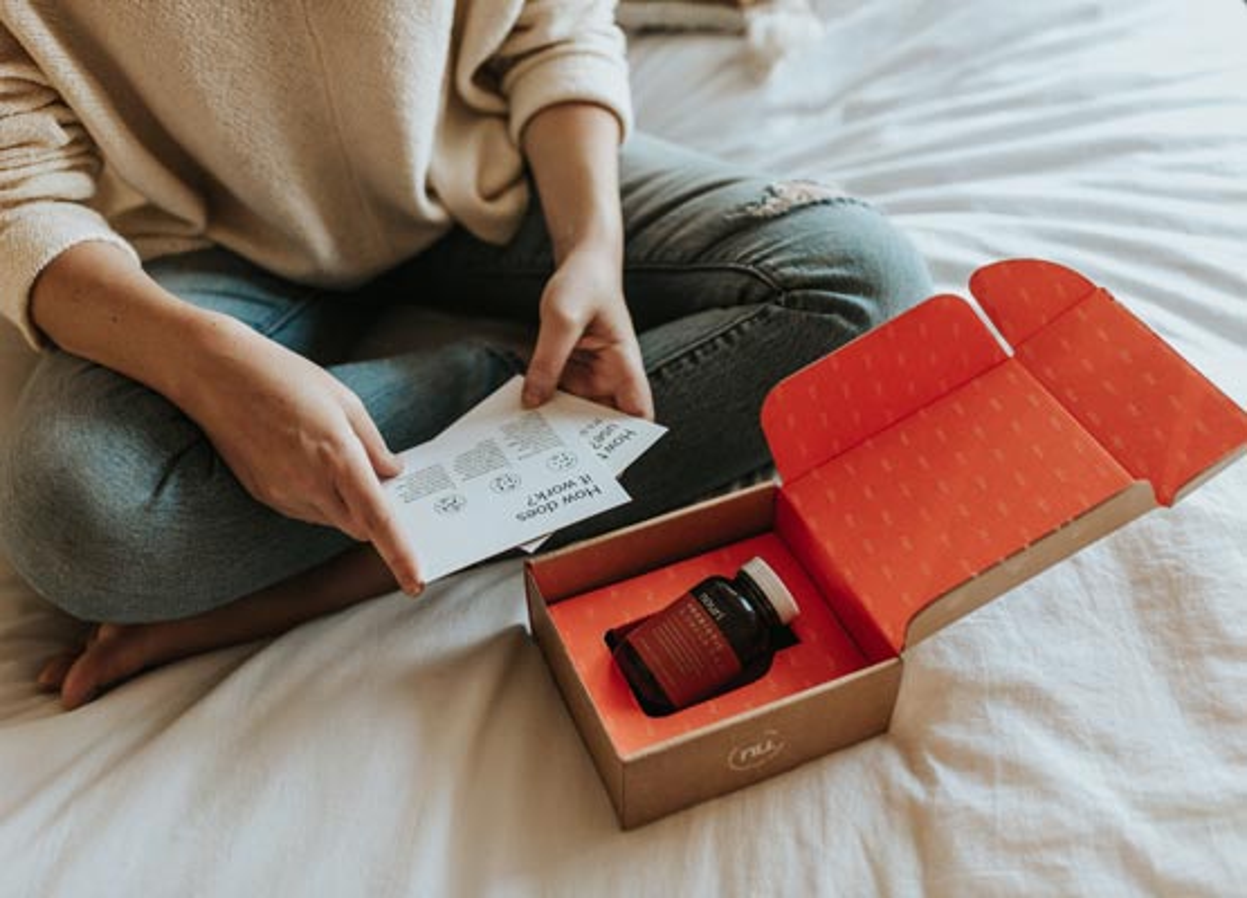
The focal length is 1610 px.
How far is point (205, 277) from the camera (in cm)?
106.2
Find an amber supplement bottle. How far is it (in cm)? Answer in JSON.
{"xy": [704, 638], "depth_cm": 87.7}
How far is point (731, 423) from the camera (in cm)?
101.6
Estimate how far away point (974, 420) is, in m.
0.925
